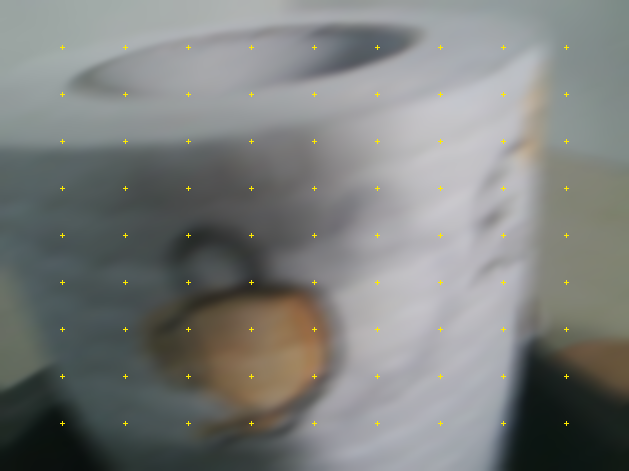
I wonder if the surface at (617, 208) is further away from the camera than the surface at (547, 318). Yes
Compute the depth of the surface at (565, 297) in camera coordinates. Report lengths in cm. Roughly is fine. 37 centimetres
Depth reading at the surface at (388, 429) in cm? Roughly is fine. 6 centimetres
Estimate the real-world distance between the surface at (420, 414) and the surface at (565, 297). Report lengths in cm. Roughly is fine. 36 centimetres
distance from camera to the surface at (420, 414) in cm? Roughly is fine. 6 centimetres
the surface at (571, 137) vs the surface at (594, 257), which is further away The surface at (571, 137)
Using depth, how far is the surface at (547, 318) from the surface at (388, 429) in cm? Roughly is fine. 34 centimetres
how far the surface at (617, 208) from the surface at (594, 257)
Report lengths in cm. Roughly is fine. 9 centimetres
